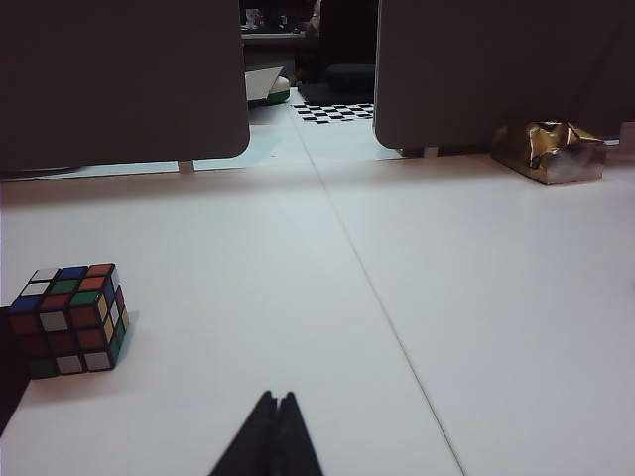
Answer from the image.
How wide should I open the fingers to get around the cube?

0.081 m

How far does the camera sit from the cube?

0.303 m

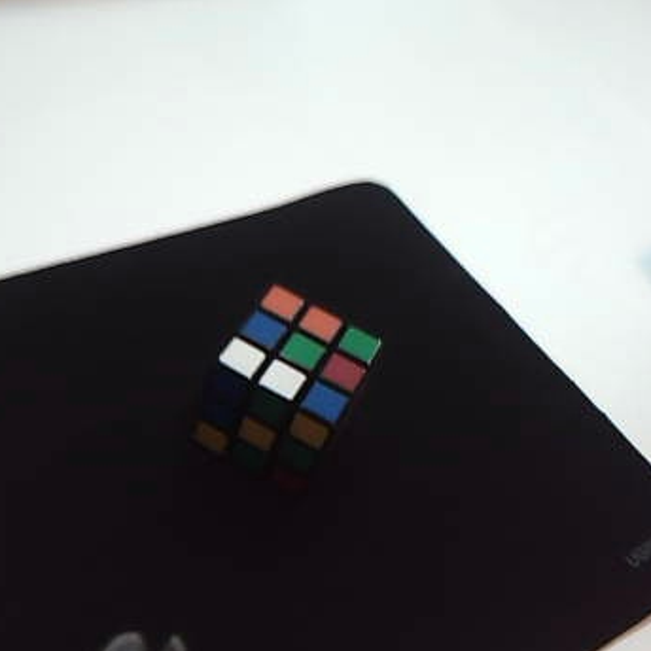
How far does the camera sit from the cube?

0.353 m

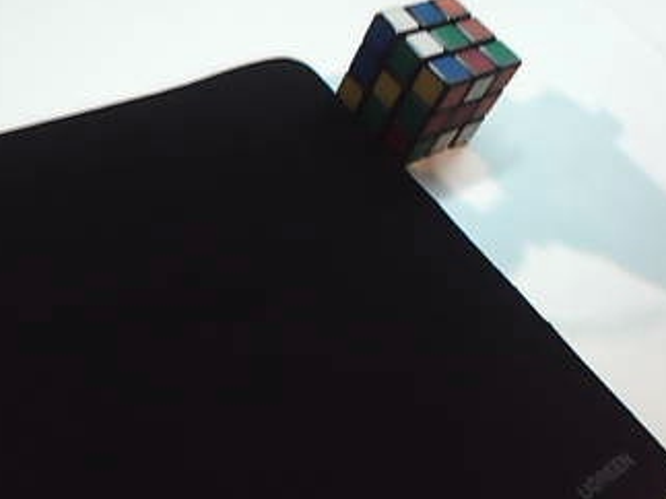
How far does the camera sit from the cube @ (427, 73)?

0.454 m

